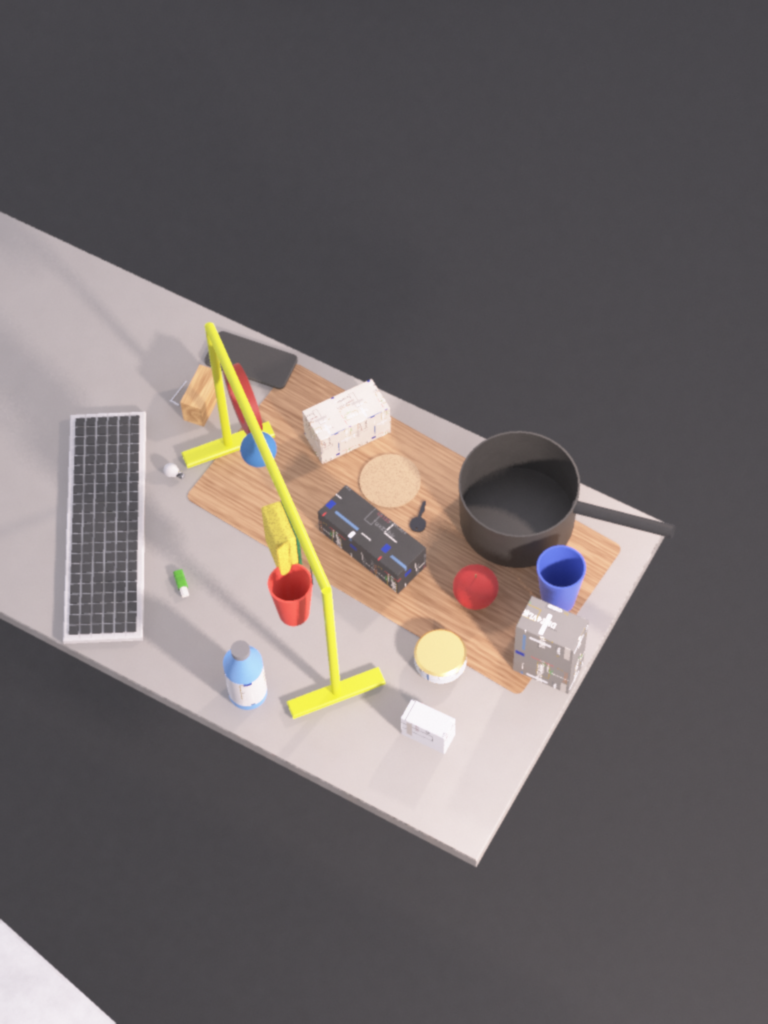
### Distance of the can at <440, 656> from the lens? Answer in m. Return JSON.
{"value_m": 3.68}

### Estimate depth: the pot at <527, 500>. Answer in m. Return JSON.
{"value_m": 3.85}

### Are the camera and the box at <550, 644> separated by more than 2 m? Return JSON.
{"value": true}

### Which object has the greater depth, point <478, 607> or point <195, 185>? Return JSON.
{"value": "point <195, 185>"}

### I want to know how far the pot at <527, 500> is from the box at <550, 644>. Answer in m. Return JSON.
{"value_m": 0.37}

